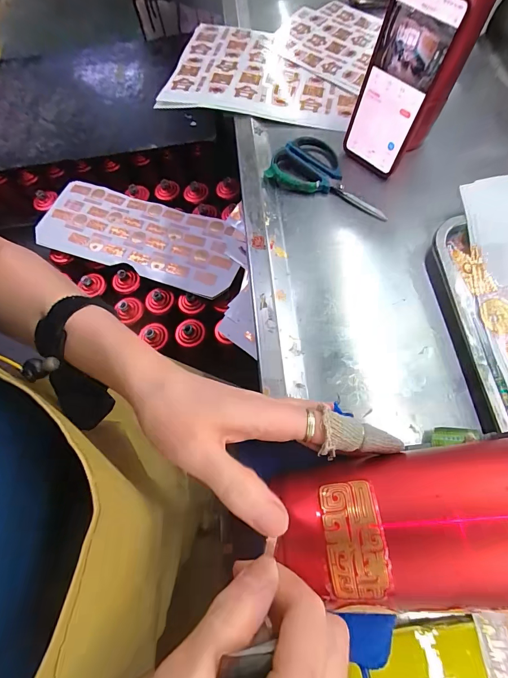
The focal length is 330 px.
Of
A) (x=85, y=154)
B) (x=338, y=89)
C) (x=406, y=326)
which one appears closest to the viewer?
(x=406, y=326)

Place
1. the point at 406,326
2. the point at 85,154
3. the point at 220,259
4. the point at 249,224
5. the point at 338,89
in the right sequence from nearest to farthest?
1. the point at 406,326
2. the point at 249,224
3. the point at 338,89
4. the point at 220,259
5. the point at 85,154

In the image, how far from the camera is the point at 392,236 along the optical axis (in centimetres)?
39.8

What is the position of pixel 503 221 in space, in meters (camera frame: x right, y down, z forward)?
(0.288, -0.135, 0.376)

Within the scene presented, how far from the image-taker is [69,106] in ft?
3.752

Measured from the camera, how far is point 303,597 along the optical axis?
6.00 inches

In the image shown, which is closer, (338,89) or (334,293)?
(334,293)

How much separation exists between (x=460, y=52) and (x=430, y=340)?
0.301 meters

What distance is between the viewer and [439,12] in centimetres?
32.0

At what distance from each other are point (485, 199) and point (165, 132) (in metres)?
1.150

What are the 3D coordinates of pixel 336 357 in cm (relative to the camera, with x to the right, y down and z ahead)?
(8.5, 1.9, 33.9)

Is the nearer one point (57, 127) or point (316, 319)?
point (316, 319)

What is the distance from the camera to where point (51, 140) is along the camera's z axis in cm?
113.6

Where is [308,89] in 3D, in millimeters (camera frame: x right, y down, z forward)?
(85, -380, 515)

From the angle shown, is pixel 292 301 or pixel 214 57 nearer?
pixel 292 301

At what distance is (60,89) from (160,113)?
1.108 ft

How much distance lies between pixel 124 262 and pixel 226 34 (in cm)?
53.9

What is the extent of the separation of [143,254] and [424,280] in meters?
0.744

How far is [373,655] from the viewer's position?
8.50 inches

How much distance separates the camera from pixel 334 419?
201mm

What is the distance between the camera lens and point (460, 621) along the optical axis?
0.244 metres

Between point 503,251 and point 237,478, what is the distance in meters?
0.396

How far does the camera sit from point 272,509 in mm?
166
